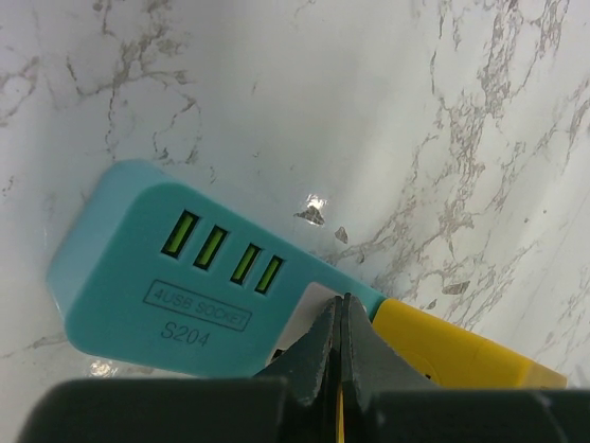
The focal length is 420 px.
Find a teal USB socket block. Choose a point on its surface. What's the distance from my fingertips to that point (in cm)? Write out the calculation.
Where the fingertips would meet: at (340, 308), depth ≈ 14.9 cm
Teal USB socket block: at (165, 281), depth ≈ 10.6 cm
Forward = object depth - fingertip depth = 10.6 - 14.9 = -4.3 cm
Right of the fingertips ≈ -4.4 cm
Down from the fingertips ≈ -1.2 cm
Distance = √(forward² + right² + down²) = √((-4.3)² + (-4.4)² + (-1.2)²) = 6.3 cm
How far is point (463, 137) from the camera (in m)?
0.206
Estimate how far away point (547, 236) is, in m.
0.307
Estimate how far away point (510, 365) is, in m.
0.148
